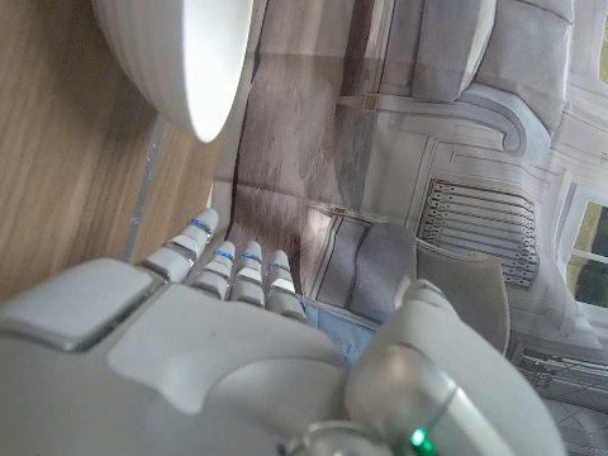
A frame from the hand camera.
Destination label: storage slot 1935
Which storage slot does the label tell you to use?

The label says storage slot 1935.

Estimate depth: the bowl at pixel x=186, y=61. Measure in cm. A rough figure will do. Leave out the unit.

12

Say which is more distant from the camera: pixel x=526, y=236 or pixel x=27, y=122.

pixel x=526, y=236

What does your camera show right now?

It shows my grey robotic hand over a wood-grain surface and a sheet printed with a room scene, with part of a white bowl-like object at the top.

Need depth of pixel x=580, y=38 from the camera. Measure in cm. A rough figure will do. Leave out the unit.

52

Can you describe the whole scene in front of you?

My pale grey robotic hand reaches in from the bottom, with a small green light glowing near the thumb. Beneath it is a creased sheet printed with a room interior, including grey furniture and a window, next to a brown wood-grain surface. A smooth white rounded object, which looks like a bowl, is partly in view at the top.

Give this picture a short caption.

Robot hand above a printed sheet

